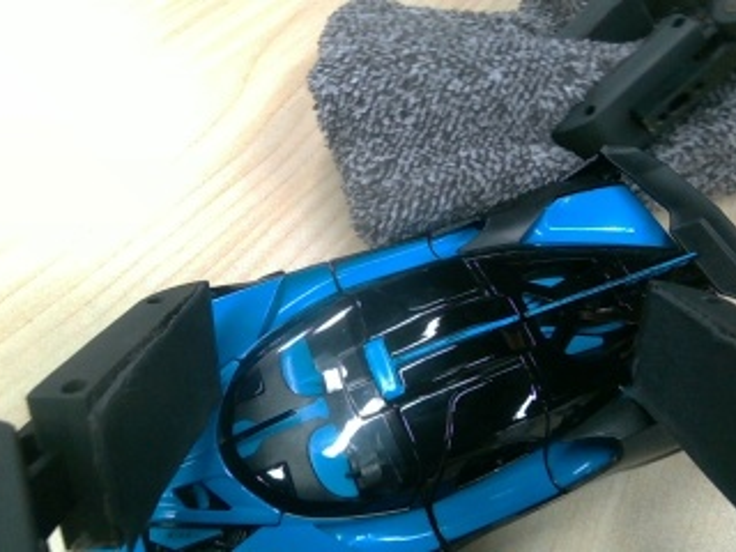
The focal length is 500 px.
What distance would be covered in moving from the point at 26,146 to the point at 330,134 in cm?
10.3

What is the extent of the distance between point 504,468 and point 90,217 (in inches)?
5.12

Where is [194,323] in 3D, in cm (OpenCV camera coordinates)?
(-2.8, 0.8, 8.0)

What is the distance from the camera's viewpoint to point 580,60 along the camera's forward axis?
12.6 cm

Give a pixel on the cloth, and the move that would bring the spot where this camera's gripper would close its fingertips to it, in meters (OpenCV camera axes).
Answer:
(442, 104), offset (0.006, -0.049, 0.006)

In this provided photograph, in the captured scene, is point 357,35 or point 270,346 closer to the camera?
point 270,346

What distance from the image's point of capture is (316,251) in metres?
0.144

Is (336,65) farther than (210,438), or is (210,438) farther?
(336,65)

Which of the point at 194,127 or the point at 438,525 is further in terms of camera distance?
the point at 194,127

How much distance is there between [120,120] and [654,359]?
16.8 centimetres

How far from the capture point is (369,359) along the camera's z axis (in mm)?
91

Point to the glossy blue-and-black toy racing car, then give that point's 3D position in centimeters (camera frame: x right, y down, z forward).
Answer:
(431, 389), at (1.1, 2.0, 8.9)

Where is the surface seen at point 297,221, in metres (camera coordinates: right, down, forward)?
(-0.021, -0.016, 0.149)

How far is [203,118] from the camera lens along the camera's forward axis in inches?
6.62

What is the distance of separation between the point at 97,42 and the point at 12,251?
0.302ft

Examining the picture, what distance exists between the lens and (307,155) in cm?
16.2

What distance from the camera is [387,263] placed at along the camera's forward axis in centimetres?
11.4

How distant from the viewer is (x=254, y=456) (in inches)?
3.58

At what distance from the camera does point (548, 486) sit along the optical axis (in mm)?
91
